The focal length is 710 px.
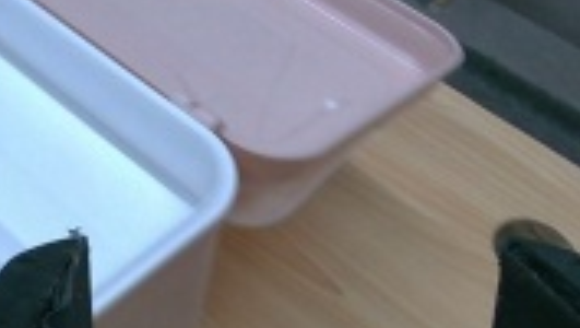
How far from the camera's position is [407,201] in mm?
412

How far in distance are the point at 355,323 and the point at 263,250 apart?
0.060 m

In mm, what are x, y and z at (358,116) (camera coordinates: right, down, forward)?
(27, -19, 298)

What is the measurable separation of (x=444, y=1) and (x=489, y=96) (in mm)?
301

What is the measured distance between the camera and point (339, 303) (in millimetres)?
354

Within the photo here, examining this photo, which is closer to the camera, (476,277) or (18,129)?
(18,129)

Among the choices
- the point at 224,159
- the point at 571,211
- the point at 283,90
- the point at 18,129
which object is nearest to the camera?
the point at 224,159

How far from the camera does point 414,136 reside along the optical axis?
0.452 m

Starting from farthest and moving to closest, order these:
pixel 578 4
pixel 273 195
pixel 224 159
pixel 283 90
1. pixel 578 4
2. pixel 283 90
3. pixel 273 195
4. pixel 224 159

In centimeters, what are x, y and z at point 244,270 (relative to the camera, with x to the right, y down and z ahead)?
(-2.3, 5.4, 35.6)

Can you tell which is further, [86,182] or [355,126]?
[355,126]

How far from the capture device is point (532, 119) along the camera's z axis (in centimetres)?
143.2

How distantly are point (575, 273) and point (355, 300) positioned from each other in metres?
0.275

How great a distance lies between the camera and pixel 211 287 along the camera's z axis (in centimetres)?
34.5

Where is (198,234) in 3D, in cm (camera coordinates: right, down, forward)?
(-2.7, 2.1, 20.4)

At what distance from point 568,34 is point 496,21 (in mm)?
163

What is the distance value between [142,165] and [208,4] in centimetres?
13.7

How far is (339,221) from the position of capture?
0.391 m

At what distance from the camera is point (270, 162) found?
26.6 cm

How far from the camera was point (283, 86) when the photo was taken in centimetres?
32.7

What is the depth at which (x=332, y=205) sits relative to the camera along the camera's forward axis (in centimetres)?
39.8

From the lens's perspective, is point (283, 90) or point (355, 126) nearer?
point (355, 126)

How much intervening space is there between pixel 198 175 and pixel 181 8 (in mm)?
147
